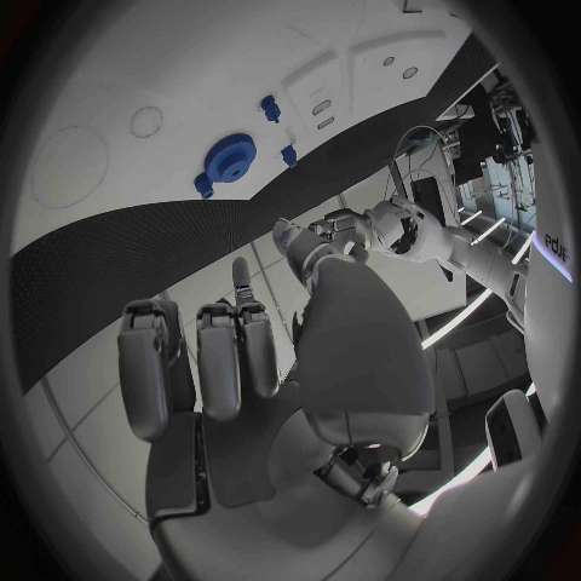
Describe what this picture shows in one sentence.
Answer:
A fisheye view from a robot's wrist shows its grey mechanical hand in front of a white surface with several blue plastic parts, with another robotic arm and hand nearby.
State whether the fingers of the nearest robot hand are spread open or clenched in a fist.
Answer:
Open, not clenched
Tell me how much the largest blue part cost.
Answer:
Can't tell from the photo
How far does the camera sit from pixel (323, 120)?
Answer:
Around 16.5cm
